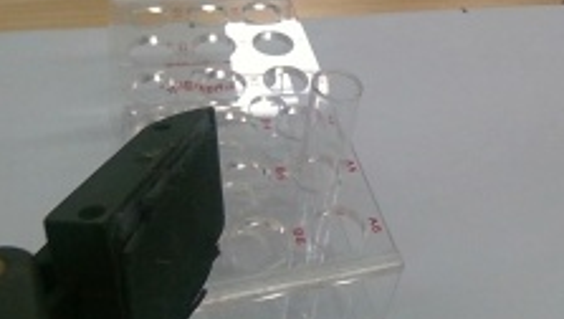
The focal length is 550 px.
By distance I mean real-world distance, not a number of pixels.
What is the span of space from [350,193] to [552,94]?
0.741 feet

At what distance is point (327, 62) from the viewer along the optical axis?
341mm

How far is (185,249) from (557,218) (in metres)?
0.236

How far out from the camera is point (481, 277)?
23.9cm

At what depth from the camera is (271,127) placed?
0.198m

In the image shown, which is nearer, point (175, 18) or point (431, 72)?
point (175, 18)

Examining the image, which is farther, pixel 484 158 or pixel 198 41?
pixel 484 158

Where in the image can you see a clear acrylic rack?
(251, 208)

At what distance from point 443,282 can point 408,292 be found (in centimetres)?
1.7

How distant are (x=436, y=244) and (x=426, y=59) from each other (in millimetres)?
147

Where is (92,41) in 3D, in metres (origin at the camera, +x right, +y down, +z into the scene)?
(-0.108, -0.069, 0.338)

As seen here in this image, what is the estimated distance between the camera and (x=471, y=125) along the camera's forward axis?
1.013 feet

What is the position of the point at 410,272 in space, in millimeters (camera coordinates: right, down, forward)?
(57, 50, 240)

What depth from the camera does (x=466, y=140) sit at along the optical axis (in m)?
0.299

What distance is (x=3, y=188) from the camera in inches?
10.32

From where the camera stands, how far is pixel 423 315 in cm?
22.5

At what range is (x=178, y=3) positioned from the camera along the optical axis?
245 mm

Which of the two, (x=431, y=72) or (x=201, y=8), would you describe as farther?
(x=431, y=72)
